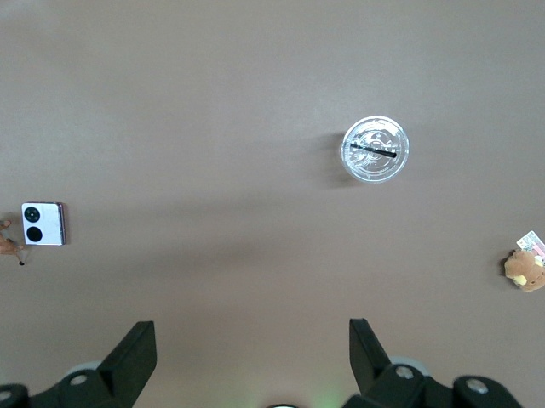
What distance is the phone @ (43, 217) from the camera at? Approximately 0.651 metres.
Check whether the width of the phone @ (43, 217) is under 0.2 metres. Yep.
